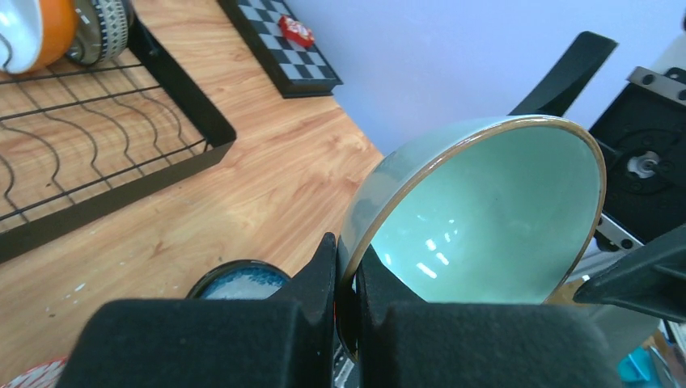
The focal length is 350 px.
Operator: How far away from the viewer does the point at (259, 286) sit?
Robot: 319 mm
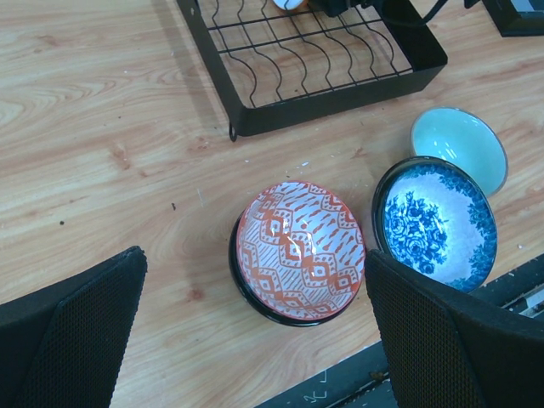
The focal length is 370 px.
Operator: How far away from the viewer does the point at (389, 312) sit?
Robot: 123 mm
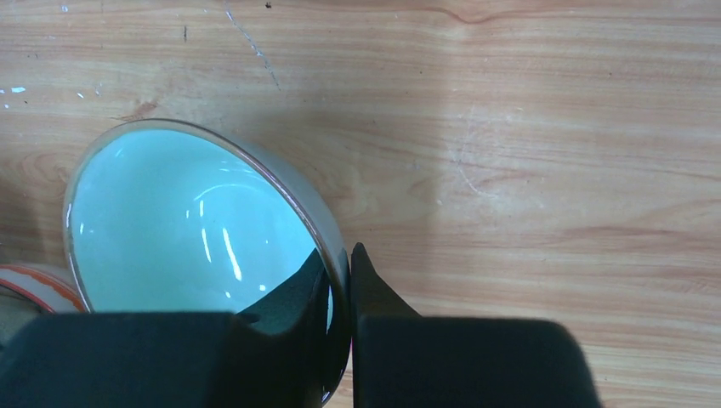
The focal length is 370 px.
Operator: How far away from the viewer does the point at (298, 306) sit?
Robot: 84 mm
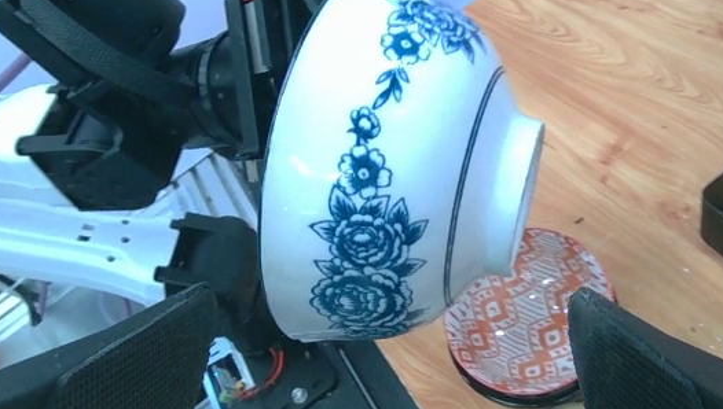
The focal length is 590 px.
Operator: How far away from the viewer does the point at (572, 402) sit?
Robot: 368 mm
